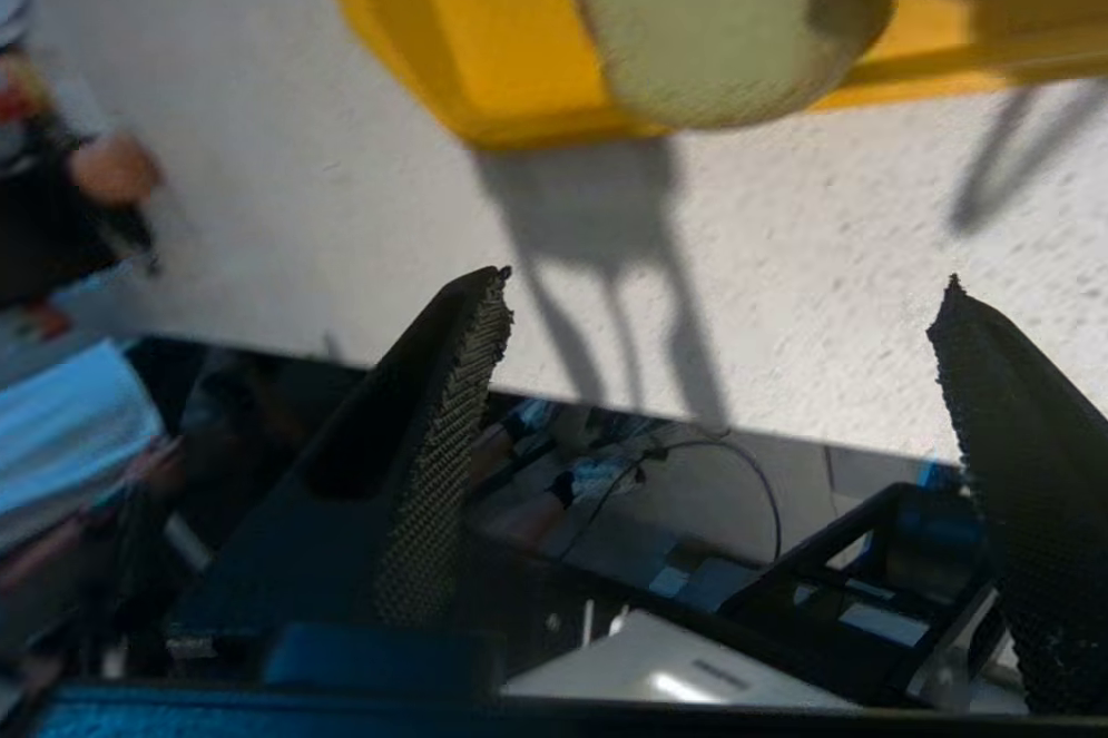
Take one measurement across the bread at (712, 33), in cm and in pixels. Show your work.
Physical size ~ 9.1 cm
Opposite edges: (590, 33), (882, 33)
Apparent size = 882 - 590 = 292 px
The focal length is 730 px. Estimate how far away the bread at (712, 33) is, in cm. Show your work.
Depth = focal length * physical size / apparent size = 730 * 9.1 / 292 = 22.8 cm
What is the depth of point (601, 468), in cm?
186.7
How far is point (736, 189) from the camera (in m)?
0.284
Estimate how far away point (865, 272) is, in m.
0.268
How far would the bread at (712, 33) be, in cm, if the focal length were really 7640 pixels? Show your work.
Depth = focal length * physical size / apparent size = 7640 * 9.1 / 292 = 238.1 cm
